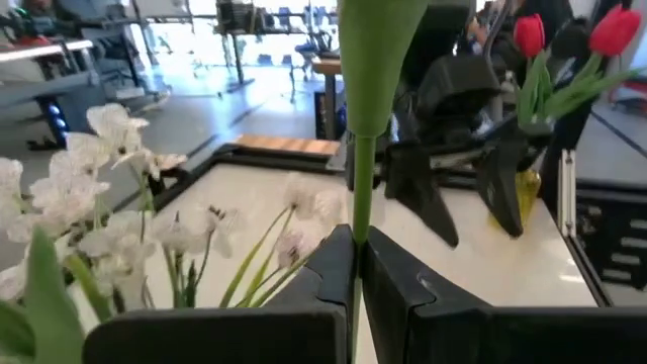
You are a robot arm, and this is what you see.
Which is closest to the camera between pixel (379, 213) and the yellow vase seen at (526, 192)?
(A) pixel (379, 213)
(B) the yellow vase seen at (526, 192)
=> B
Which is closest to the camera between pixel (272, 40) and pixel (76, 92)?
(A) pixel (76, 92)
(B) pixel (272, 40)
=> A
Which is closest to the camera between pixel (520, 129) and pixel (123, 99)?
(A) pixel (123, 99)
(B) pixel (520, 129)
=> B
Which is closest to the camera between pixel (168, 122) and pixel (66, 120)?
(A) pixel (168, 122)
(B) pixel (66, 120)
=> B
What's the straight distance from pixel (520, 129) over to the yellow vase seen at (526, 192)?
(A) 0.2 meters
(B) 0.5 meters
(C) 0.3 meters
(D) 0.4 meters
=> C
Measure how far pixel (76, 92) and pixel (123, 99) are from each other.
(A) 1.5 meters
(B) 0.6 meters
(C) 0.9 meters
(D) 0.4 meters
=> C
